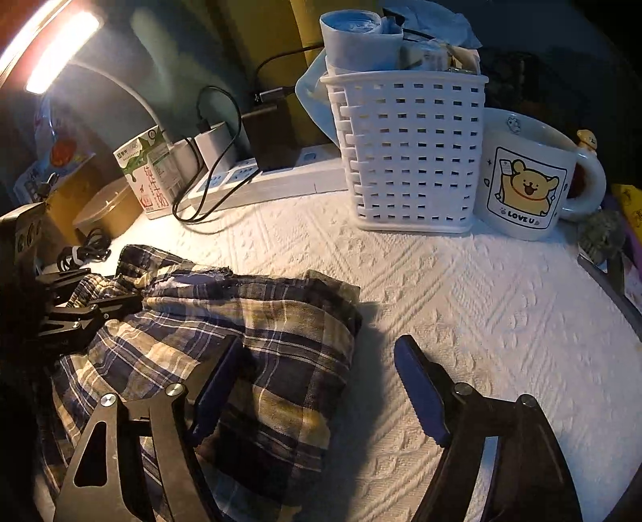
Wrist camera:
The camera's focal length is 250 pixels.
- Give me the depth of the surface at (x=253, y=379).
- Somewhere near 9.6 centimeters.
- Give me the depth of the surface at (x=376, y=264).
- Somewhere near 15.6 centimeters.
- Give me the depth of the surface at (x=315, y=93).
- Somewhere near 13.0 centimeters.
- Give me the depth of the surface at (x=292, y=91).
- Somewhere near 17.5 centimeters.
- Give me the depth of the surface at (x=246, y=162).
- Somewhere near 25.7 centimeters.
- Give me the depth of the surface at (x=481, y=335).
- Somewhere near 10.9 centimeters.
